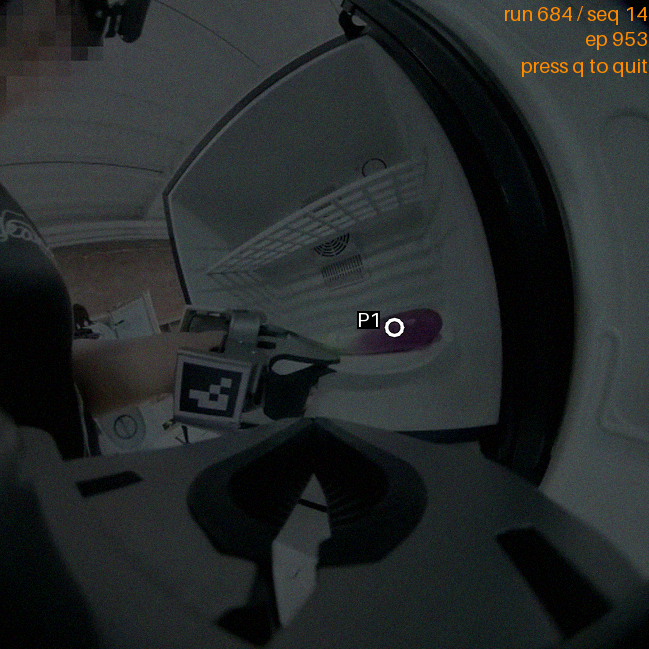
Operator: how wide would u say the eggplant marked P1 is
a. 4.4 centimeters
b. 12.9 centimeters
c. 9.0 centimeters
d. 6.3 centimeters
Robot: a. 4.4 centimeters
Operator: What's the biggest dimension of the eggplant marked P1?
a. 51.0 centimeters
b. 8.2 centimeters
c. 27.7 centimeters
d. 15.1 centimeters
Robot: d. 15.1 centimeters
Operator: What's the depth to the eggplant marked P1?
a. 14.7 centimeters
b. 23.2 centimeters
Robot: b. 23.2 centimeters
